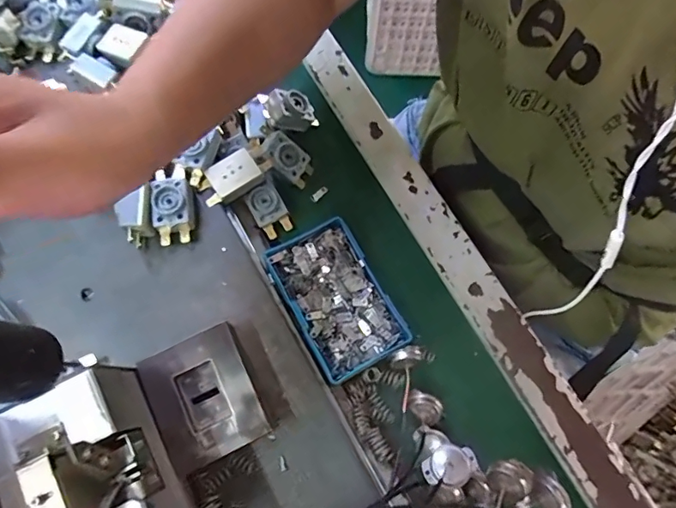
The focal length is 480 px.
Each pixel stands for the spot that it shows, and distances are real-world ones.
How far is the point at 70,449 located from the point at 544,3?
0.338 metres

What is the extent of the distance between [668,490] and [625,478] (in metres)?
0.335

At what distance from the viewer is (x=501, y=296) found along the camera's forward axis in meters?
0.391

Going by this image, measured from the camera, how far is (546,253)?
393 mm

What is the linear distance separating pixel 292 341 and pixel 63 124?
224 mm

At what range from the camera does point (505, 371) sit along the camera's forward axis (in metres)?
0.377

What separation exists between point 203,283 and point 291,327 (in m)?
0.074

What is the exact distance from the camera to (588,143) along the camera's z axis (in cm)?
28.4

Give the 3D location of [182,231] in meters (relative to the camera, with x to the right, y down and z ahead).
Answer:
(-0.117, -0.017, 0.361)

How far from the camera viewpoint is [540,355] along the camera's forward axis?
1.247ft

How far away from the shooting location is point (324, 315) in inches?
14.93

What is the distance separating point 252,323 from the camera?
14.02 inches

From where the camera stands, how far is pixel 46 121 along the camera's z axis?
0.553 feet

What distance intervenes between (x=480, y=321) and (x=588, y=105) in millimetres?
181

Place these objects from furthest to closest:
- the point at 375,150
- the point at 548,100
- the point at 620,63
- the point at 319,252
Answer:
the point at 375,150
the point at 319,252
the point at 548,100
the point at 620,63

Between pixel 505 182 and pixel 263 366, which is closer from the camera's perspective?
pixel 263 366

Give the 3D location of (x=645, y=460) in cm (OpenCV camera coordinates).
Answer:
(38.8, 26.0, 60.8)

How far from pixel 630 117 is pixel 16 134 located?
27.3cm

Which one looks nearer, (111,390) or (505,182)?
(111,390)

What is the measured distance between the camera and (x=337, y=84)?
444 mm

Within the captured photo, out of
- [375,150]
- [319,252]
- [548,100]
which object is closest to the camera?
[548,100]

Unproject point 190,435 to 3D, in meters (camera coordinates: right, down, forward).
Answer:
(-0.096, 0.118, 0.313)

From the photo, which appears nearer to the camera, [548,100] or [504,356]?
[548,100]
